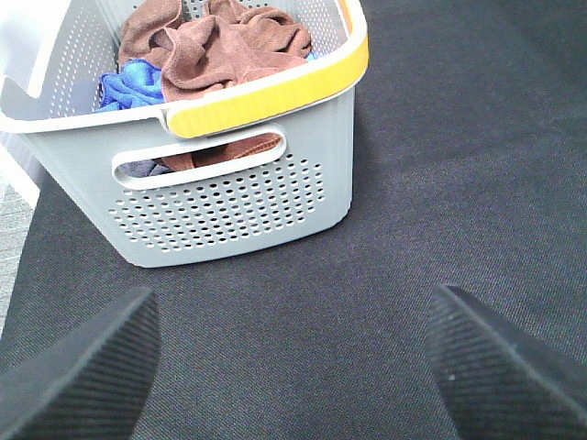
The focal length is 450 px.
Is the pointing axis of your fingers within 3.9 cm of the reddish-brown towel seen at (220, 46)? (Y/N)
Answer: N
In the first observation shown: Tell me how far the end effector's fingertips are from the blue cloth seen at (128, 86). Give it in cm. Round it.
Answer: I estimate 43 cm.
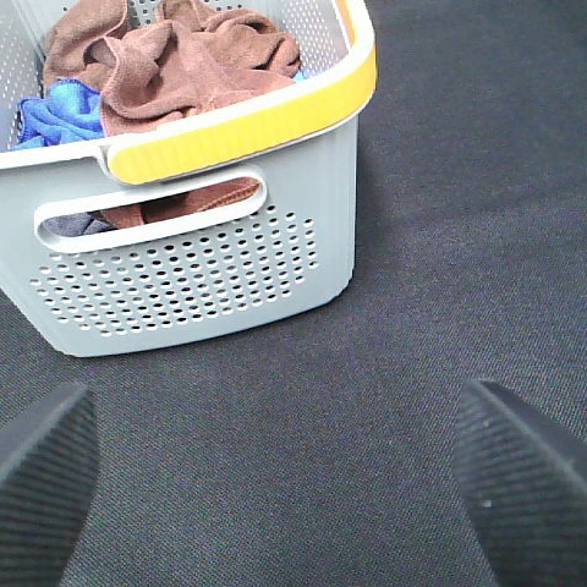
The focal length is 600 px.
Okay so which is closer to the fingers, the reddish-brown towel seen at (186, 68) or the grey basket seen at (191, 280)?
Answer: Closer one's the grey basket.
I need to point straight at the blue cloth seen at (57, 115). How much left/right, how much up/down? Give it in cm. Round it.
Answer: Correction is 17 cm left and 1 cm up.
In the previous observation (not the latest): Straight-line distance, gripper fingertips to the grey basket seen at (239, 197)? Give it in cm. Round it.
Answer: About 25 cm from the grey basket seen at (239, 197).
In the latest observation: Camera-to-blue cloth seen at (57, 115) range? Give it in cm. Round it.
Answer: Looks like 48 cm.
